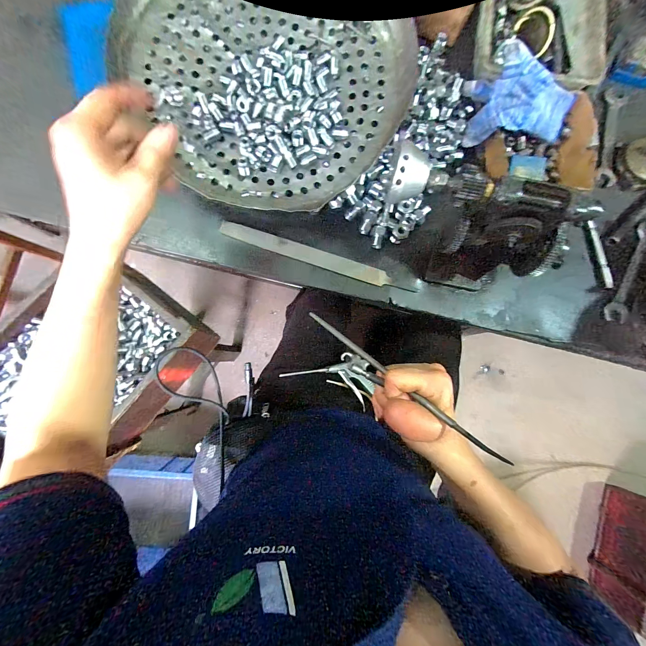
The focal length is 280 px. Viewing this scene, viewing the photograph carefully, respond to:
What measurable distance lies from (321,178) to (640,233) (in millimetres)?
512

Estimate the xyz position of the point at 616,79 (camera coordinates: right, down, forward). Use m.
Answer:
(0.492, -0.410, 0.478)

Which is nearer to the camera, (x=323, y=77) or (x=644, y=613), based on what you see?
(x=323, y=77)

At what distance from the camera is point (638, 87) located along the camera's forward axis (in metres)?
0.471

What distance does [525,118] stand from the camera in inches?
16.19

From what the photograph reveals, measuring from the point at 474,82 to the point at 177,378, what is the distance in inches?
26.46

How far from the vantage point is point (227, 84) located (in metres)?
0.382

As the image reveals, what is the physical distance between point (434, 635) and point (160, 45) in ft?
2.515

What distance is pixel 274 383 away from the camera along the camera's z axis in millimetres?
521

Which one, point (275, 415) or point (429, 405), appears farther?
point (275, 415)

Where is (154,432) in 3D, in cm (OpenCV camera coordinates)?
(-52.9, 34.5, 89.4)

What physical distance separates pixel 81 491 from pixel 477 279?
50.8 centimetres

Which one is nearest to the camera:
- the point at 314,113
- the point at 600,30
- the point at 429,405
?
the point at 429,405

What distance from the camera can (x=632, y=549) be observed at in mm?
882

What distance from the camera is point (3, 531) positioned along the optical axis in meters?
0.187

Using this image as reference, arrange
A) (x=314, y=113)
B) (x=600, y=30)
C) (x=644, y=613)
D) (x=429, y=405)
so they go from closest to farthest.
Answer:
(x=429, y=405) < (x=314, y=113) < (x=600, y=30) < (x=644, y=613)

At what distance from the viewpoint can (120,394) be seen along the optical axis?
0.459 meters

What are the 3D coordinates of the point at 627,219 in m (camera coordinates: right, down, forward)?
(0.480, -0.164, 0.448)

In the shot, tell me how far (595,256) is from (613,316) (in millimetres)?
95

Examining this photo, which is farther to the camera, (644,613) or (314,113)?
(644,613)

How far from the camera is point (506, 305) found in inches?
16.95

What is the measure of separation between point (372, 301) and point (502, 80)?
0.351 meters

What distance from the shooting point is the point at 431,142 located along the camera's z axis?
43.6 cm
